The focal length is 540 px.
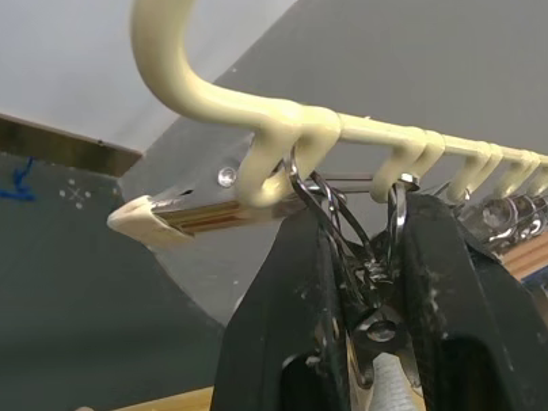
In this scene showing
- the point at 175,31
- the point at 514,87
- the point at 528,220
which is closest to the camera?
the point at 175,31

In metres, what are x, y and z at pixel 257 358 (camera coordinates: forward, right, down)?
(0.067, -0.002, 0.019)

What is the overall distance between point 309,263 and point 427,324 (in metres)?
0.02

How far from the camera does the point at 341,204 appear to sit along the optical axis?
9.8 cm

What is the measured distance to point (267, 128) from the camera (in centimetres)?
8.2

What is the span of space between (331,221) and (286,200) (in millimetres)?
11

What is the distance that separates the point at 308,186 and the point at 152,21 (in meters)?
0.04

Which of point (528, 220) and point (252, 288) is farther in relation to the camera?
point (528, 220)

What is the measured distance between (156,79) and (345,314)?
49 mm

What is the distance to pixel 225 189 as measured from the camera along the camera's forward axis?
0.10 metres

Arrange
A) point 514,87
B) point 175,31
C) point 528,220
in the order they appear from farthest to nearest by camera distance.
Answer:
point 514,87, point 528,220, point 175,31

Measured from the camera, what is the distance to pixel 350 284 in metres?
0.09

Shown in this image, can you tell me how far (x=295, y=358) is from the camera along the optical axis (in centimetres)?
6.5

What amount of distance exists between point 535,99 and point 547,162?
66.4cm

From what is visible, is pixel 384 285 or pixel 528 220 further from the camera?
pixel 528 220

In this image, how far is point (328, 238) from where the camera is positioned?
0.282 ft

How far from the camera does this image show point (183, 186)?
112mm

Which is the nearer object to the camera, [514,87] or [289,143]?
[289,143]

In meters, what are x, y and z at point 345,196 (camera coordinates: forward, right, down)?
(0.110, 0.015, -0.002)

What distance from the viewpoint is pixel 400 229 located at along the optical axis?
3.31 inches

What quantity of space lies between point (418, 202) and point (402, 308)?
1.8cm

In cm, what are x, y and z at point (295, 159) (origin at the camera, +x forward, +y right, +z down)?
(9.0, 0.4, -0.8)

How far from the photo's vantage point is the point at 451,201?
125 mm
